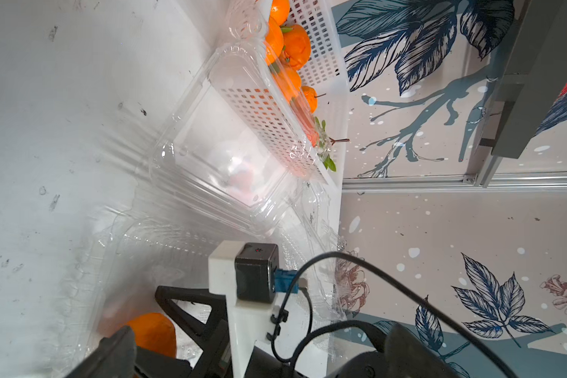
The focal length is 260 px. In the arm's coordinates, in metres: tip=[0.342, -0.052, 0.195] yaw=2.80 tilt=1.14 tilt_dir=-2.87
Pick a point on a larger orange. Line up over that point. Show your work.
Larger orange: pixel (297, 45)
Where the gripper would land: (41, 277)
Error right in the picture ≈ 0.297 m
Error up in the picture ≈ 0.299 m
Picture right, in the arm's axes = (cos(yaw), sin(yaw)) = (cos(2.80), sin(2.80)) = (-0.942, 0.335)
Picture up, in the arm's axes = (-sin(yaw), cos(yaw)) = (-0.335, -0.942)
Move = error right × picture right + error up × picture up = 0.297 × (-0.942, 0.335) + 0.299 × (-0.335, -0.942) = (-0.380, -0.182) m
New position = tip + move = (0.342, -0.052) + (-0.380, -0.182) = (-0.038, -0.234) m
Length of the move = √((-0.380)² + (-0.182)²) = 0.421 m
Already lined up (within 0.02 m)? 0.421 ≥ 0.02, so no
